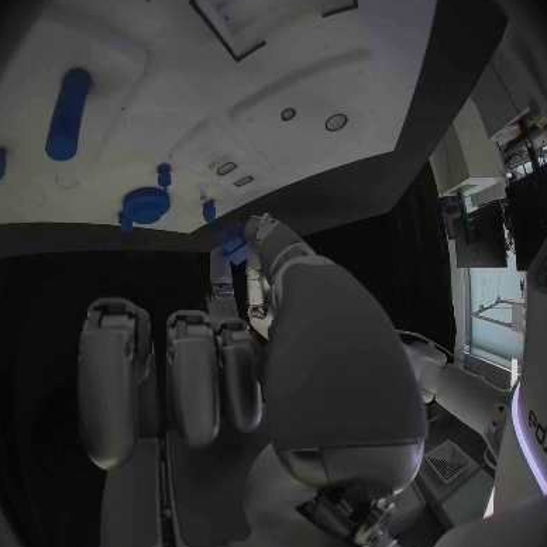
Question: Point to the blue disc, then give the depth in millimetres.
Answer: (148,203), 196 mm

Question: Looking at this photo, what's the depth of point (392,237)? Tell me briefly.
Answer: 1297 mm from the camera.

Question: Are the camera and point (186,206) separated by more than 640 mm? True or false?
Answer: false

